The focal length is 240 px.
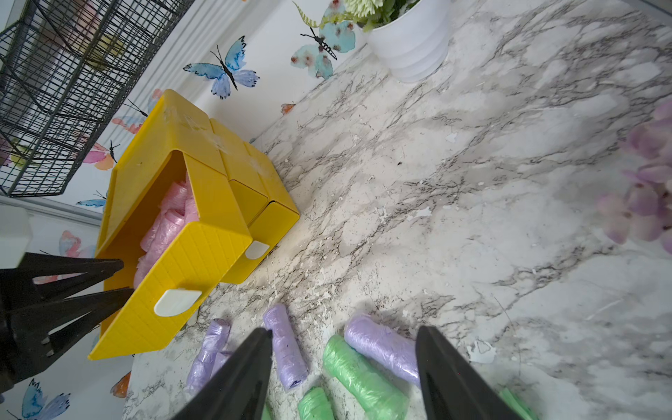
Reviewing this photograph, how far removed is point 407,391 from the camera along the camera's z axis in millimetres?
260

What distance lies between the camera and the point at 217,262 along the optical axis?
0.251m

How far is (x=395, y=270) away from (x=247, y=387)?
257 millimetres

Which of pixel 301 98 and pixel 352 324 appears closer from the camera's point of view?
pixel 352 324

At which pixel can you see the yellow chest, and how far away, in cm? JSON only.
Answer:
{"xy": [171, 120], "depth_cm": 31.2}

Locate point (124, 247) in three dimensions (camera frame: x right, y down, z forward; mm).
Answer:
(-296, 50, 326)

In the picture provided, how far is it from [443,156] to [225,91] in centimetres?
48.9

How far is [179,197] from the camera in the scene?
12.47 inches

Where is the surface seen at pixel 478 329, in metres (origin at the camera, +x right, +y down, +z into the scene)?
(0.147, 0.117, 0.244)

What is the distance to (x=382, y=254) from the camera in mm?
330

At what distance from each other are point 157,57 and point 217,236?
445mm

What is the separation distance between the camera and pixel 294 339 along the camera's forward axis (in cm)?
34.7

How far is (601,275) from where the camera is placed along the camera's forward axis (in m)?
0.209

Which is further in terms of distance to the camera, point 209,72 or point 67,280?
point 209,72

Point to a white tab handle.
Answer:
[256, 248]

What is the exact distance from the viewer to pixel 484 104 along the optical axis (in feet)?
1.055

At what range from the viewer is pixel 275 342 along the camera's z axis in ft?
1.123

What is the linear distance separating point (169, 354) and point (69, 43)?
0.592m

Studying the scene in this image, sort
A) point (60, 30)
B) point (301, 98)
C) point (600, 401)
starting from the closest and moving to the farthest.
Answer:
point (600, 401) → point (60, 30) → point (301, 98)
